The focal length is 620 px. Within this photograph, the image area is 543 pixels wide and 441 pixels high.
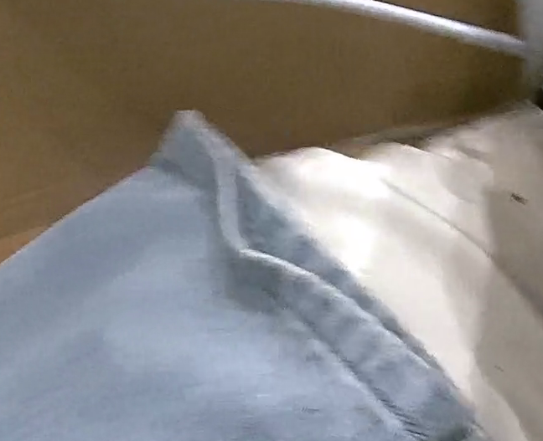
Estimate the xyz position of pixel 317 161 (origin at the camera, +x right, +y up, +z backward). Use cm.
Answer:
(1.8, 2.4, -25.4)

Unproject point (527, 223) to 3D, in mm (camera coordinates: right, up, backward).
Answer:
(87, 1, -202)

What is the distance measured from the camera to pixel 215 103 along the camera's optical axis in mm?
297

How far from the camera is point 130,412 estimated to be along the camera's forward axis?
19.7cm

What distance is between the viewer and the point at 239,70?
28.3 centimetres

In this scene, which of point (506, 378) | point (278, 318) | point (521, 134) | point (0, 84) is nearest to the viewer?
point (506, 378)

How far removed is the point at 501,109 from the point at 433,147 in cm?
5.2

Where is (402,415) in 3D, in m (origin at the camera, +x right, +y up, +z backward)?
(0.033, -0.049, -0.150)

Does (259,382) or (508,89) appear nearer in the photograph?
(259,382)

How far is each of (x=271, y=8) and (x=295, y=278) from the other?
0.125m

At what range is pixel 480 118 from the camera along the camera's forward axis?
0.273m

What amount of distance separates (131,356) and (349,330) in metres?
0.084

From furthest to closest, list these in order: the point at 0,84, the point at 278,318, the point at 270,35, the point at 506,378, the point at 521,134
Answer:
the point at 0,84, the point at 270,35, the point at 521,134, the point at 278,318, the point at 506,378

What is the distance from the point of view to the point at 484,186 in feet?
0.720

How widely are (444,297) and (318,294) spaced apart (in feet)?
0.133

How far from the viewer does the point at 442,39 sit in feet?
0.840

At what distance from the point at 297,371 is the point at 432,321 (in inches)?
1.83

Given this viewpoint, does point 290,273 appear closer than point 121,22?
Yes

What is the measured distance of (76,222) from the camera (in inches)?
10.56

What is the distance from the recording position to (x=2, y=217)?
0.374 metres

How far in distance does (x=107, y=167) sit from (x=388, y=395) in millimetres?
230

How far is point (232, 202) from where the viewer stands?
24.1 centimetres

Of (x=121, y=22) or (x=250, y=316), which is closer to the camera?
(x=250, y=316)
